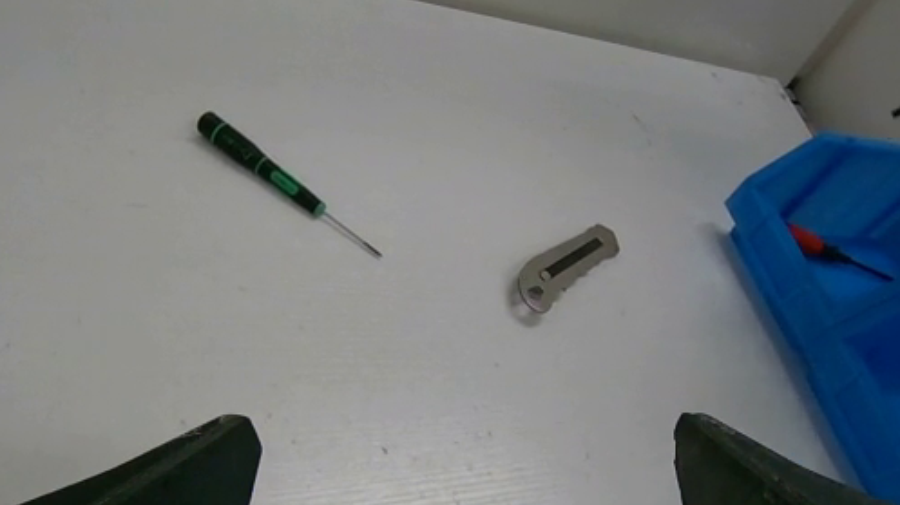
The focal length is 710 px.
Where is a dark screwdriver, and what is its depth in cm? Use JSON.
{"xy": [220, 133], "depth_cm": 45.6}
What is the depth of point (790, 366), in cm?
57.0
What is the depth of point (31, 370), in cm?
34.6
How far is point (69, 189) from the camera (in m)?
0.407
